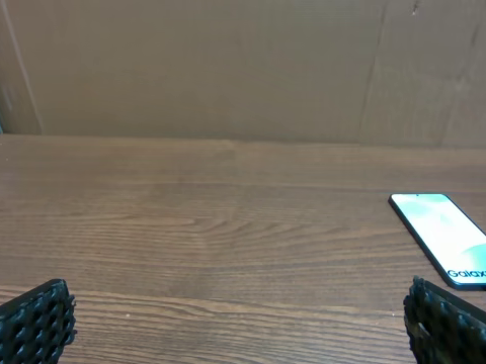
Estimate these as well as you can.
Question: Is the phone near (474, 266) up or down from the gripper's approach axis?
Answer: down

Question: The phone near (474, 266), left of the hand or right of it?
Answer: right

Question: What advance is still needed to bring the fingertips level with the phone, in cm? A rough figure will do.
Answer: 18

